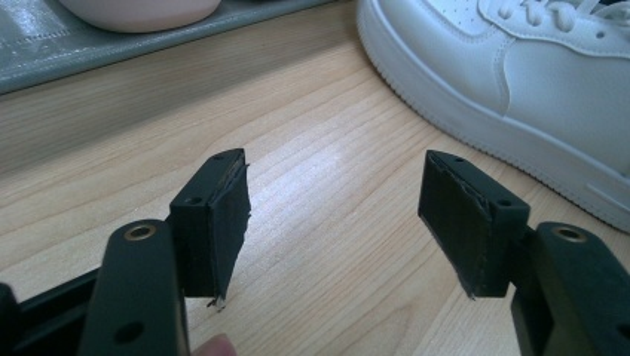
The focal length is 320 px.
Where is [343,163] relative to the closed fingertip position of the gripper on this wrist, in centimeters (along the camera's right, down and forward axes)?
(0.7, -1.0, 7.8)

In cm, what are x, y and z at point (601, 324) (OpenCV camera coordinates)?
(4.4, 2.2, 4.9)

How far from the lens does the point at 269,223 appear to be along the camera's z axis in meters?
0.159

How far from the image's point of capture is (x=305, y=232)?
0.532 feet

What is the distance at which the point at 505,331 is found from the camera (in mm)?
166

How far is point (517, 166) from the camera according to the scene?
8.83 inches

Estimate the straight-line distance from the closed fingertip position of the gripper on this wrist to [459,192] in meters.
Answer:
0.038

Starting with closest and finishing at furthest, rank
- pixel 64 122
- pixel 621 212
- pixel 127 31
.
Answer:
pixel 64 122, pixel 127 31, pixel 621 212

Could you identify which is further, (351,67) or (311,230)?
(351,67)

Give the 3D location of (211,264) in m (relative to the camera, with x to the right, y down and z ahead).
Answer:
(-0.025, 0.021, 0.078)

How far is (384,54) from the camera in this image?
230 millimetres

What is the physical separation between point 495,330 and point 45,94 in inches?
10.10

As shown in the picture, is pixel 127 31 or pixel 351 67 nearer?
pixel 127 31

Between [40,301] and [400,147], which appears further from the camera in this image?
[400,147]

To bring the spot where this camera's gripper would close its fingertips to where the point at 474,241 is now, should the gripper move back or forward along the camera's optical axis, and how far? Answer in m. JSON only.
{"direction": "back", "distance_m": 0.030}

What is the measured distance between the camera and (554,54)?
0.619ft

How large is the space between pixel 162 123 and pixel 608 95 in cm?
23.8

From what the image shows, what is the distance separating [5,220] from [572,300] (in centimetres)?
18.3

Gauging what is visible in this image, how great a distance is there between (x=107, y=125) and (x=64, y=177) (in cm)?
3.2

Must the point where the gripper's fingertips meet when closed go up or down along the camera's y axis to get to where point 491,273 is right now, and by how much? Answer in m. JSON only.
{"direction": "down", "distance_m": 0.022}

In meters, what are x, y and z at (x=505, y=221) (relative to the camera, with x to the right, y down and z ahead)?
(0.044, 0.010, 0.075)

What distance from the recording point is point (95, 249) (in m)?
0.132

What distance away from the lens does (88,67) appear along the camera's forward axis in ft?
0.557

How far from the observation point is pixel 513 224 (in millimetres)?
75

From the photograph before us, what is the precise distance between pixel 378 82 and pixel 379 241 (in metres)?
0.122

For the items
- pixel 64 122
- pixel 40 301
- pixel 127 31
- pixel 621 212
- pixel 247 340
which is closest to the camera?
pixel 40 301
